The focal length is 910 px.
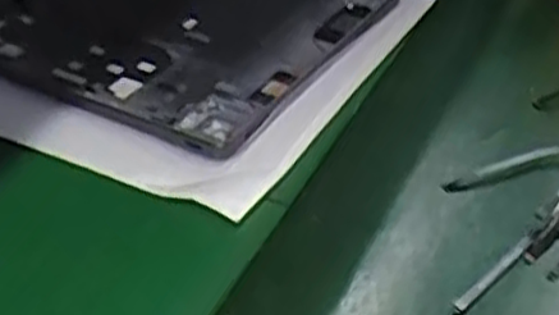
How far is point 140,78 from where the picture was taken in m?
0.454

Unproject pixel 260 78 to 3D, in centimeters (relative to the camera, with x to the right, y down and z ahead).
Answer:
(-0.9, -3.8, 44.3)

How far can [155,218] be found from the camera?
1.242ft

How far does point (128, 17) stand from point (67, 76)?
0.060m

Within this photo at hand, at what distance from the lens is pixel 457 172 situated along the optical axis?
1.237 feet

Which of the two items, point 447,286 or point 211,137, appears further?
point 211,137

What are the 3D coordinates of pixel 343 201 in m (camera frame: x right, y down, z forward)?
(0.026, 0.018, 0.361)

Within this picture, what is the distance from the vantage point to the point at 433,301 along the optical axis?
0.327 meters

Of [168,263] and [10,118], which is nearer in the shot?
[168,263]

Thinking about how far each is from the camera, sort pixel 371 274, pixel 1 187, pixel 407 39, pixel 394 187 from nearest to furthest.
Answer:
pixel 371 274, pixel 394 187, pixel 1 187, pixel 407 39

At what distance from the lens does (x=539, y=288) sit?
0.328 metres

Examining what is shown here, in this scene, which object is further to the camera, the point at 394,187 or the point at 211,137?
the point at 211,137

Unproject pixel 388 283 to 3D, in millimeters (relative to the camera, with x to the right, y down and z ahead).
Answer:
(40, 46, 330)

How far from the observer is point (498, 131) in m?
0.402

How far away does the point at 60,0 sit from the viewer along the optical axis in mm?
520

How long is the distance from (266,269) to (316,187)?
0.047 m

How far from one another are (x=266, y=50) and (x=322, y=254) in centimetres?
15.0

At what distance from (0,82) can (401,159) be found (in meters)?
0.210

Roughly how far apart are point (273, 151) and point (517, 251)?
0.378 feet

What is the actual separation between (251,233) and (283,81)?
10.5 cm

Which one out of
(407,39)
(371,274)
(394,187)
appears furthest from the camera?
(407,39)

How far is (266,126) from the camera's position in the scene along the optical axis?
413 mm

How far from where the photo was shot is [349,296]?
0.324m
